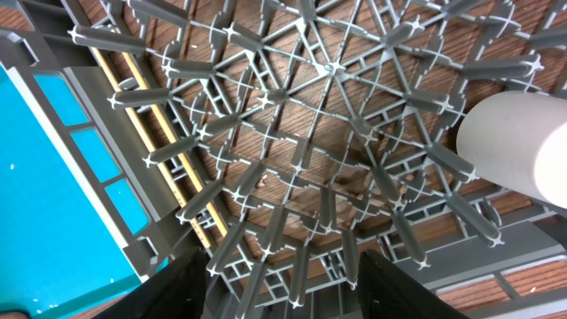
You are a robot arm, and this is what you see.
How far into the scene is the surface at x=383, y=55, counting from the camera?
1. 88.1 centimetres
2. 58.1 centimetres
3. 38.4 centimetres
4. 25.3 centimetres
4.
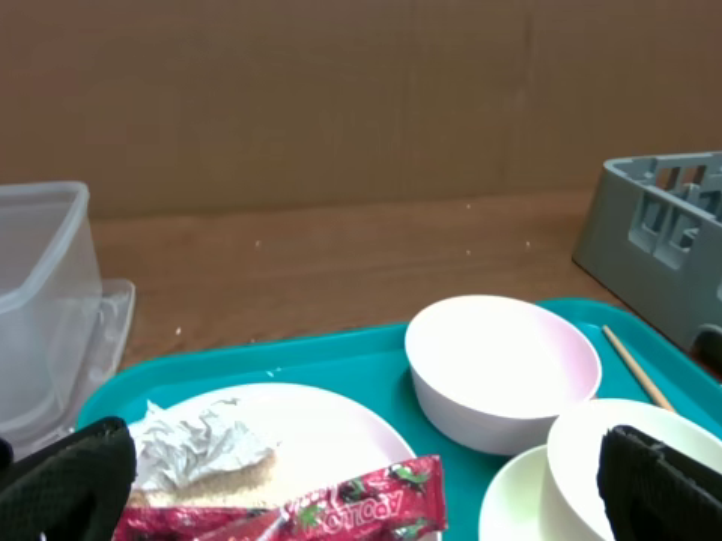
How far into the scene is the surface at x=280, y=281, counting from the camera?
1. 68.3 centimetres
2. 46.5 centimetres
2.
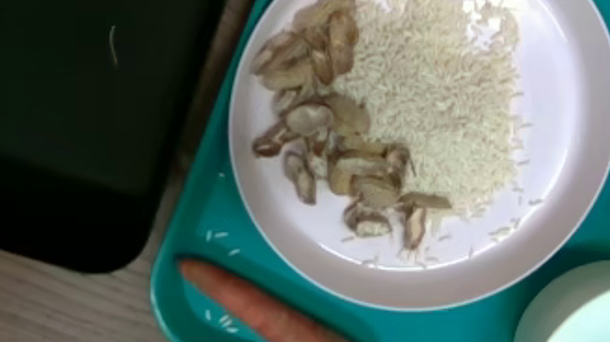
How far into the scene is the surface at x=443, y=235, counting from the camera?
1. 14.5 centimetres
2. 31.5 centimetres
2.
